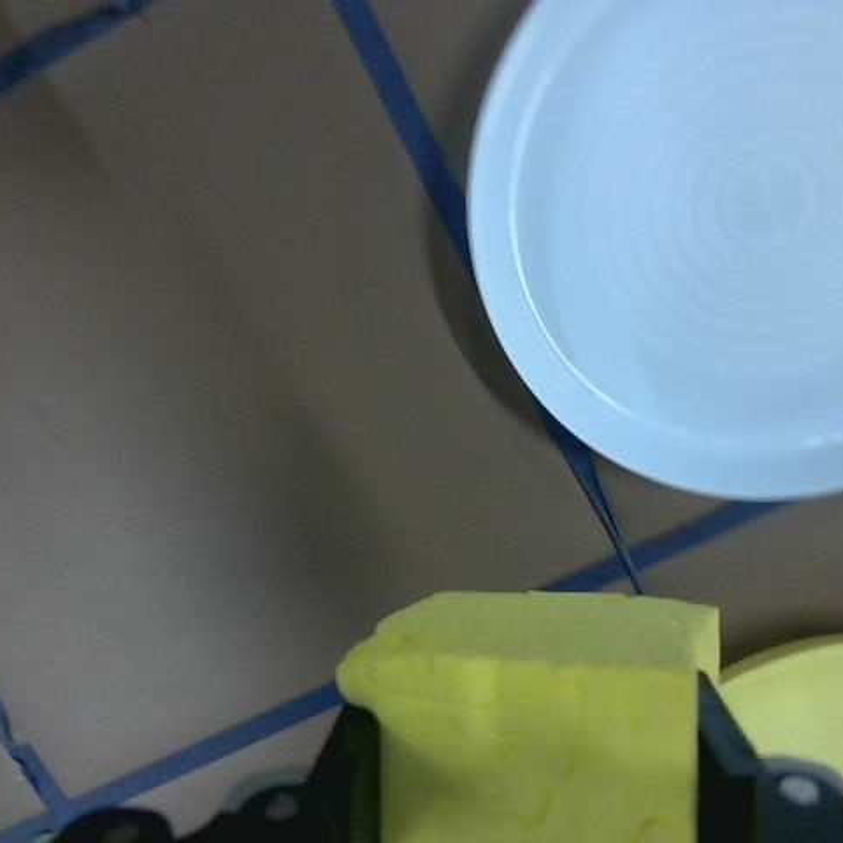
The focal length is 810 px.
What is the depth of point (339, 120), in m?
0.248
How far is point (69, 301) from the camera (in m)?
0.267
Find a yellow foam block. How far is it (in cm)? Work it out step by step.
Position in the image: (534, 712)
Opposite edges: (378, 717), (696, 717)
Span in the image = 696 - 378 = 318 px
Actual span ≈ 5.0 cm
Distance from the camera = focal length × actual span / span in the image = 810 × 5.0 / 318 = 12.7 cm
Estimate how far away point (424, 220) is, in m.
0.256
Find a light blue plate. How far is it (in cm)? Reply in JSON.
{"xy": [745, 218], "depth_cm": 24.7}
